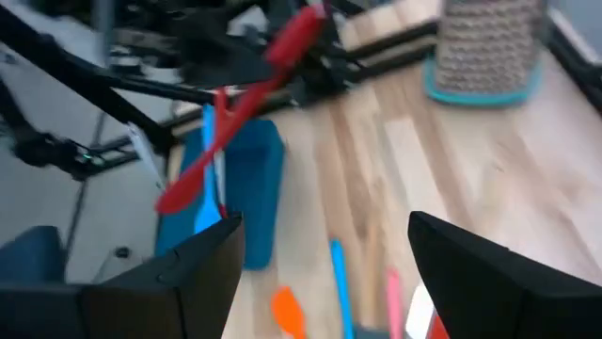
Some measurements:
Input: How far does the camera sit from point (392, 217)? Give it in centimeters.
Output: 44.9 centimeters
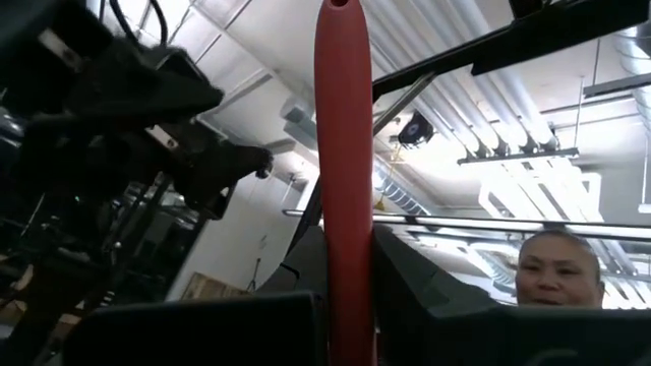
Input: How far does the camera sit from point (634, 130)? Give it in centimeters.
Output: 221.4 centimeters
